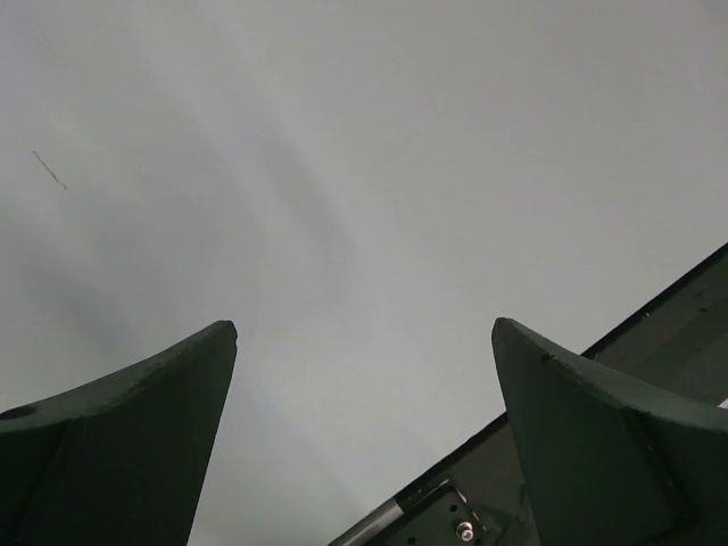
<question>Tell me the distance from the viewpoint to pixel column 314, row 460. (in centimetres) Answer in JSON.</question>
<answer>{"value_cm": 32.0}</answer>
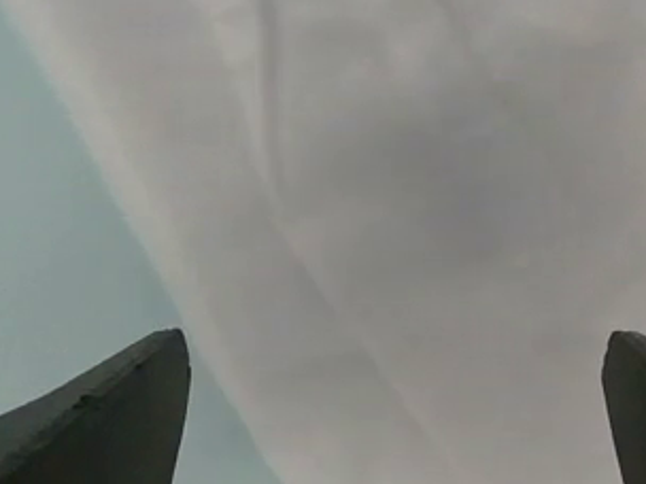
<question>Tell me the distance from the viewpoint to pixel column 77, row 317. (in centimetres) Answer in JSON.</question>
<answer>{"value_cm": 28.5}</answer>
